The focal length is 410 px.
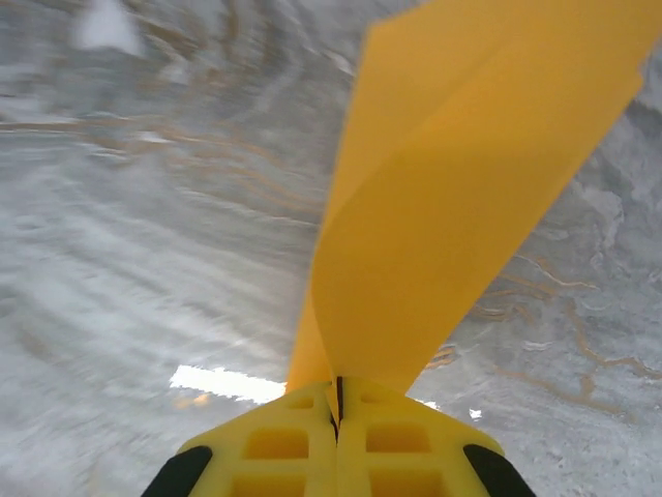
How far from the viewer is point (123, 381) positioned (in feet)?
0.471

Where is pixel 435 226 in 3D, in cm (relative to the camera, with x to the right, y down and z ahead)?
(3.3, -0.7, 12.8)

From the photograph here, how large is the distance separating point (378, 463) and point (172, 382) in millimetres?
106

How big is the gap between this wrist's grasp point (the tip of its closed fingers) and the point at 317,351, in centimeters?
4.3

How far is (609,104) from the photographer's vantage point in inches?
4.66

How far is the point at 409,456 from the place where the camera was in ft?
0.198

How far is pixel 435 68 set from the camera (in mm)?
122

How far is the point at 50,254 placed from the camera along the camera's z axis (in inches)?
5.53

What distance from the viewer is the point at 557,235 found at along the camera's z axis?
124 millimetres

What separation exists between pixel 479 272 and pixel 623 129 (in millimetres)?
59

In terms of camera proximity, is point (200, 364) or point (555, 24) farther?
point (200, 364)

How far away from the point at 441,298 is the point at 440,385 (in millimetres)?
29

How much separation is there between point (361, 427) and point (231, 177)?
9.1 cm

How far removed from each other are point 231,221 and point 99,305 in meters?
0.057

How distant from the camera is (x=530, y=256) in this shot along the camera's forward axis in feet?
0.412

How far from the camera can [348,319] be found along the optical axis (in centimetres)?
13.4

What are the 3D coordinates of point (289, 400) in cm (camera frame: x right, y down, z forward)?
(-0.9, 3.0, 8.0)

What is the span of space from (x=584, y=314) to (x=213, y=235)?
122 millimetres

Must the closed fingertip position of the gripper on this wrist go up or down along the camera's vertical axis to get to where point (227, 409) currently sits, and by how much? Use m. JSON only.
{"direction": "down", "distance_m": 0.021}

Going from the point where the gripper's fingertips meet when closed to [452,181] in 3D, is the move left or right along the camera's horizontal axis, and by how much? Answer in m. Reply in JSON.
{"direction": "right", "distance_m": 0.036}

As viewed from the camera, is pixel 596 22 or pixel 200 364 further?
pixel 200 364

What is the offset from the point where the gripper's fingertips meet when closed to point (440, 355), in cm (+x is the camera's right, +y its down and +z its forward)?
(3.4, -0.1, 3.9)

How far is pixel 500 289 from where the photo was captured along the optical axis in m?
0.128

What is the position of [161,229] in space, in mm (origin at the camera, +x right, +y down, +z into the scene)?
(-57, -7, 136)
